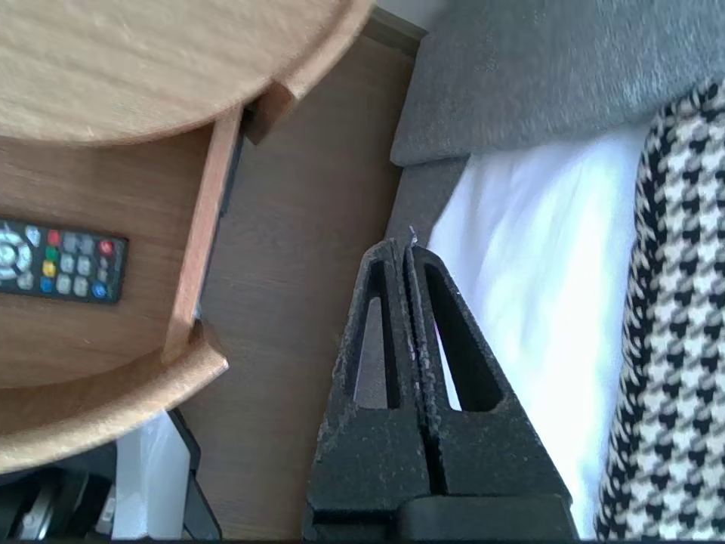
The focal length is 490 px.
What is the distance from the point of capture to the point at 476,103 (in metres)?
0.617

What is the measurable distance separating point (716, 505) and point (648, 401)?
8.2cm

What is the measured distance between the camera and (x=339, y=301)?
0.869m

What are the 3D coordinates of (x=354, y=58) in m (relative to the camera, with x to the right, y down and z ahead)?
(-0.016, -0.387, 0.885)

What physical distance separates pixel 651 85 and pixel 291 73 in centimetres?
27.2

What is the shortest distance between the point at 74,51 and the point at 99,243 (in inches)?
5.38

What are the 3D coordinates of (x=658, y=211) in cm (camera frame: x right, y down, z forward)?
(21.8, -4.4, 36.2)

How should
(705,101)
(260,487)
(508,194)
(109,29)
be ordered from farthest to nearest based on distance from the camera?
(260,487) → (508,194) → (705,101) → (109,29)

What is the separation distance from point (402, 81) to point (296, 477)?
737mm

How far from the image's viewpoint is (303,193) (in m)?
0.848

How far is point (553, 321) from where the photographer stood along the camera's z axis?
43.5cm

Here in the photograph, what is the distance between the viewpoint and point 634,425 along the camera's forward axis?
0.376 meters

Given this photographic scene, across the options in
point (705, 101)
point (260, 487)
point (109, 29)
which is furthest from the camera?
point (260, 487)

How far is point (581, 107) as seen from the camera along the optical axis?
1.432 feet

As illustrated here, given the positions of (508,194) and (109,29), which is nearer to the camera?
(109,29)

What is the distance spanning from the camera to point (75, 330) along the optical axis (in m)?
0.352

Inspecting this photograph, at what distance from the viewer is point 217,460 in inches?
31.21

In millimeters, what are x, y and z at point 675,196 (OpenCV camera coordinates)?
(225, -54, 354)

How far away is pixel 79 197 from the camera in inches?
13.68

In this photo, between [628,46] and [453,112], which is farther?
[453,112]

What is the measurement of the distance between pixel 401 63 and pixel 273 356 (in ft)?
1.918

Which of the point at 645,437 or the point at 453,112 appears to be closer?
the point at 645,437

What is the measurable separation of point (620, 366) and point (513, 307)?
11.8cm
